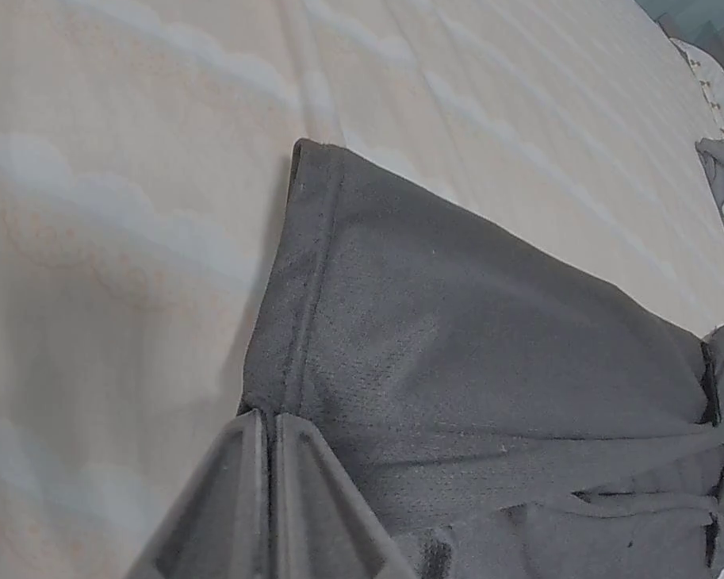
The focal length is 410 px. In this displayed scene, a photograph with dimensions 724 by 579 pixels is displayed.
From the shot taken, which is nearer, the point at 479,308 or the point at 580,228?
the point at 479,308

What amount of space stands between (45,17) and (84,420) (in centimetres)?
14.3

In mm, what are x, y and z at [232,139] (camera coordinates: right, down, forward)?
(-45, -53, 134)

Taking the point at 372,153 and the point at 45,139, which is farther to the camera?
the point at 372,153

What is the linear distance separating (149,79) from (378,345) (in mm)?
122

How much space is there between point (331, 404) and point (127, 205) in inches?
3.34

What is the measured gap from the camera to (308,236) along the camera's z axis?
0.427 ft

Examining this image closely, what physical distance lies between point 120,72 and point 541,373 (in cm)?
21.1

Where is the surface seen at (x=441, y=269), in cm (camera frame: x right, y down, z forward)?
(3.0, -0.7, 15.9)

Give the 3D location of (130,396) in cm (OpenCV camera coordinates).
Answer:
(-6.0, 3.1, 9.9)

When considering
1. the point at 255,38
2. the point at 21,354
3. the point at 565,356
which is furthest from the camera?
the point at 565,356

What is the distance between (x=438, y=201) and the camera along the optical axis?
0.165 meters

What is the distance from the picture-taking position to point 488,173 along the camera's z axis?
21.9 cm

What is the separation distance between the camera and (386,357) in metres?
0.135

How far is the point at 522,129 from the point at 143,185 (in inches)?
9.32

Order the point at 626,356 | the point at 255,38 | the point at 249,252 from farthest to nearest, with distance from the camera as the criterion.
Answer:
the point at 626,356
the point at 255,38
the point at 249,252

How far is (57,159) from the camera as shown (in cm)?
9.7

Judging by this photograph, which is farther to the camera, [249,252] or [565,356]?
[565,356]

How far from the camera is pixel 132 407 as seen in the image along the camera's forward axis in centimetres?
9.9

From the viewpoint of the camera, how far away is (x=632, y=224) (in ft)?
1.068

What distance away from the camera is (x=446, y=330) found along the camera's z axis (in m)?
0.154

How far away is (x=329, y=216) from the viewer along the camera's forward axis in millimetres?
135

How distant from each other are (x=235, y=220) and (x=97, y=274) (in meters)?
0.047
